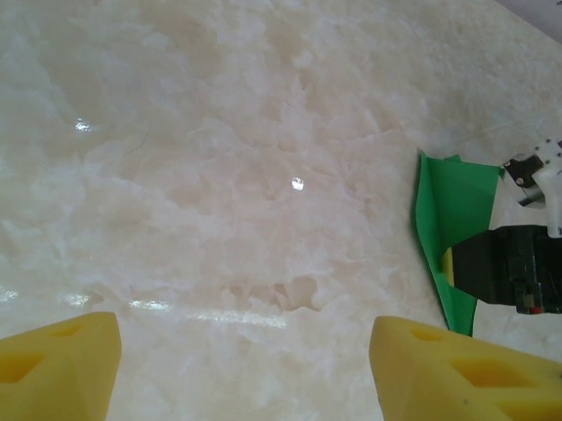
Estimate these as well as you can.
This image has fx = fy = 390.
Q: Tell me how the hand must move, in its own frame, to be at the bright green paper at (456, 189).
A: 200 millimetres to the right, then 85 millimetres down, then 260 millimetres forward
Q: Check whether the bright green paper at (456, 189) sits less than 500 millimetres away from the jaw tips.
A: yes
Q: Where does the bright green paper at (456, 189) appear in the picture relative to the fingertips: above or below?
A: above
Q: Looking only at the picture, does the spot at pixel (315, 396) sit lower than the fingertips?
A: yes
